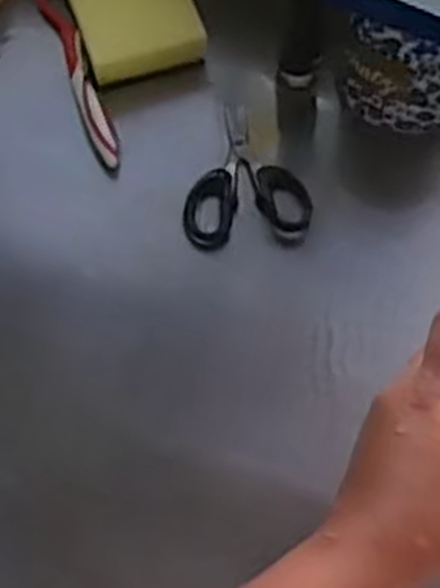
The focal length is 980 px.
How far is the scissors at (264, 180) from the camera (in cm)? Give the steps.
Edges: (226, 105), (226, 245)
True size across the line of sight ≈ 8.9 cm
Apparent size = 245 − 105 = 140 px
Depth = focal length × true size ÷ apparent size = 980 × 8.9 ÷ 140 = 62.3 cm
